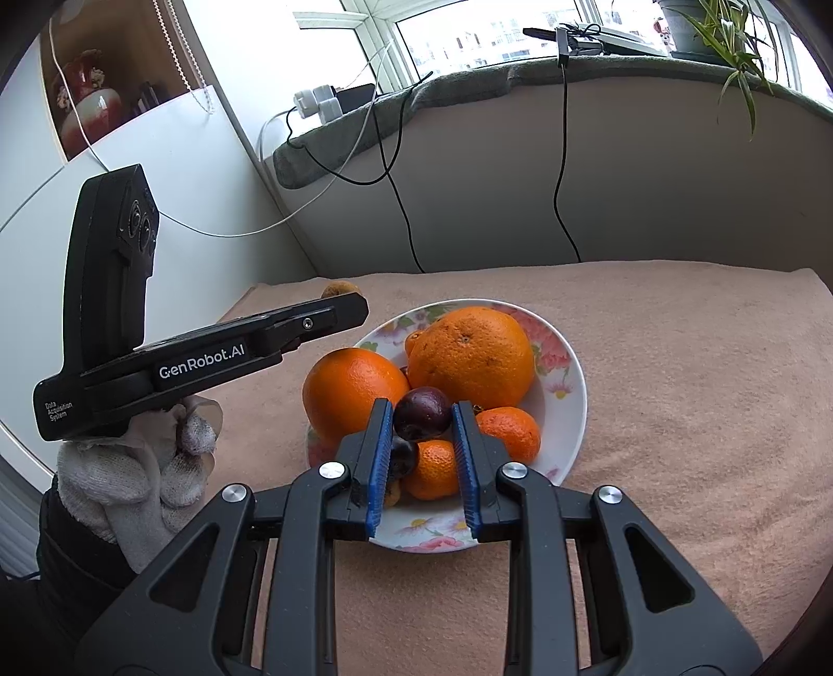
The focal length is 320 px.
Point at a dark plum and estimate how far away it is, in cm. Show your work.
Position in the image: (423, 412)
Edges: (422, 387), (422, 440)
Size in the image = 440 - 387 = 53 px
Real size ~ 2.1 cm
Distance from the camera = focal length * real size / size in the image = 320 * 2.1 / 53 = 12.7 cm
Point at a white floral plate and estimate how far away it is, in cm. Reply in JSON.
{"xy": [417, 527], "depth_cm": 14.0}
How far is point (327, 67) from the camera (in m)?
0.67
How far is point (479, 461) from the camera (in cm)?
8.2
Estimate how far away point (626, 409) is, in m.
0.16
